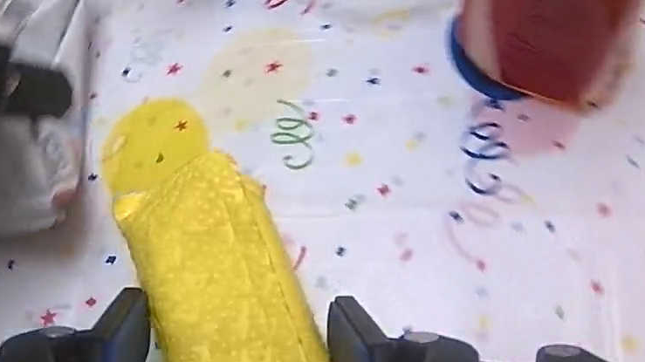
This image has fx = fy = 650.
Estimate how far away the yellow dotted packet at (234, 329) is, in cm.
14.9
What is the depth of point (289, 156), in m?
0.22
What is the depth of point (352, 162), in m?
0.21
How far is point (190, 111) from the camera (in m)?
0.24
